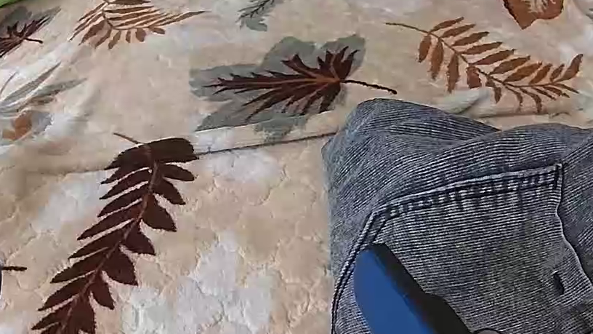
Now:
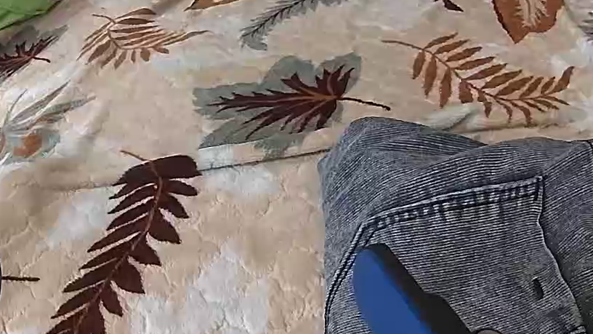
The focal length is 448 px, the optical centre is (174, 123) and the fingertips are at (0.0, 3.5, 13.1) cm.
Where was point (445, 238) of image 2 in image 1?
[462, 228]
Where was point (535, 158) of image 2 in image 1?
[554, 145]
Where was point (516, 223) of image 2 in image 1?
[535, 213]
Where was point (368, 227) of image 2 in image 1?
[379, 215]
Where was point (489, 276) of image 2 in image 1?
[508, 269]
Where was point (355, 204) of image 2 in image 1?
[364, 191]
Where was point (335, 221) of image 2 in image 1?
[342, 208]
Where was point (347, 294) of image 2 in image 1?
[353, 289]
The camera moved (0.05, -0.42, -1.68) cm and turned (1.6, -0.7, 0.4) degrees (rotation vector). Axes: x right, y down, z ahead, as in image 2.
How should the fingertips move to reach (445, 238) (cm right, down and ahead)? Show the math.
Match in image 1: (462, 228)
Lens distortion: too large to triangulate
Estimated depth ~ 16.7 cm
Right of the camera ~ 12.0 cm
Down from the camera ~ 5.1 cm
Offset = (right, down, depth) - fingertips = (12.0, 5.1, 16.7) - (0.0, 3.5, 13.1) = (12.0, 1.6, 3.6) cm
Between the fingers? no
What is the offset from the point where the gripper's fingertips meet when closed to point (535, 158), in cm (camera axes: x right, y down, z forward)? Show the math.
Match in image 1: (554, 145)
Lens distortion: too large to triangulate
Estimated depth ~ 16.6 cm
Right of the camera ~ 17.7 cm
Down from the camera ~ 1.7 cm
Offset = (right, down, depth) - fingertips = (17.7, 1.7, 16.6) - (0.0, 3.5, 13.1) = (17.7, -1.8, 3.5) cm
Between the fingers? no
